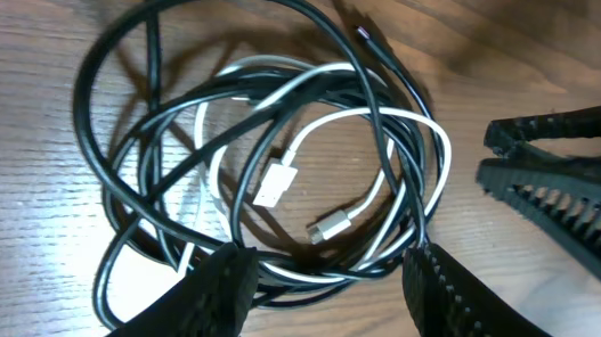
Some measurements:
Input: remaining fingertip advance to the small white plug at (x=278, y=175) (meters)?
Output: approx. 0.087 meters
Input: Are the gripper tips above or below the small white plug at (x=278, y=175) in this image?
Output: below
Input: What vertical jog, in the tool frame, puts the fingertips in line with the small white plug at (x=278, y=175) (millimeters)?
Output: 28 millimeters down
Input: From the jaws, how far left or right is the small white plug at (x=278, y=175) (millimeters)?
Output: 25 millimeters to the left
